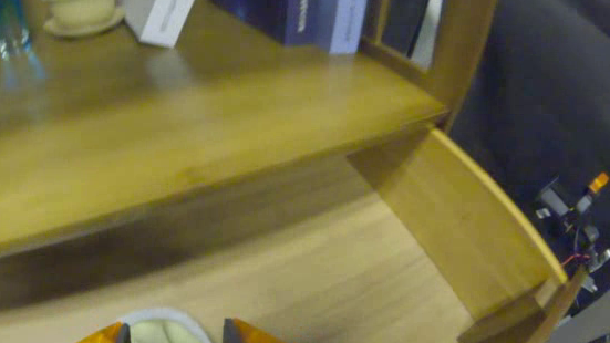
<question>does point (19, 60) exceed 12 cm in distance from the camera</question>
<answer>Yep</answer>
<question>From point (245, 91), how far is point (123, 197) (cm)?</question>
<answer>Approx. 13.0 cm</answer>
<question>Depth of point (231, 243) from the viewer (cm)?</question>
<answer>Approx. 26.6 cm</answer>
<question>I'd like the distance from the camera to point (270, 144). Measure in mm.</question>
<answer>Approx. 208 mm</answer>
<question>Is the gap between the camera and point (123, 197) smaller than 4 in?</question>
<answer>Nope</answer>
